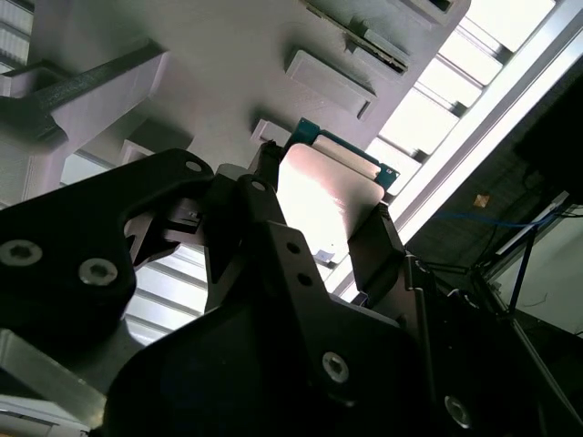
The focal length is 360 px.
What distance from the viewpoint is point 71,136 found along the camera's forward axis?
0.14m

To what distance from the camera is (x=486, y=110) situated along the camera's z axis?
240 millimetres

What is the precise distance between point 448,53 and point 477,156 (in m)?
0.08

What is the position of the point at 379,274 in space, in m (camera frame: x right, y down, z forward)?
(0.031, 0.020, 0.126)

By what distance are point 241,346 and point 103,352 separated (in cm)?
2.4

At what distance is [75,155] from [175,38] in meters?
0.12

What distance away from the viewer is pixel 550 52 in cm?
22.0

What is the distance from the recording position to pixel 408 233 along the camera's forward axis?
294 millimetres

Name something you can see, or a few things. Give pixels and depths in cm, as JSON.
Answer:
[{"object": "cpu", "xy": [329, 197], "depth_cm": 14.4}]

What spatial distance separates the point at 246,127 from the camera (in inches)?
9.57

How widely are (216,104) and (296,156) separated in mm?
120

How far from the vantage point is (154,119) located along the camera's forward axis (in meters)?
0.24

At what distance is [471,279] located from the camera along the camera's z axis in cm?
124.9

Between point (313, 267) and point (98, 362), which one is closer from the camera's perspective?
point (98, 362)

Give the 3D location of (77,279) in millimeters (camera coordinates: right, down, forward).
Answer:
(-37, 11, 62)

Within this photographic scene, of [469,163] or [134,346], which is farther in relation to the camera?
[469,163]

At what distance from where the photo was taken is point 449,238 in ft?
4.28

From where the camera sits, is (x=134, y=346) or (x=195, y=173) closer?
(x=134, y=346)
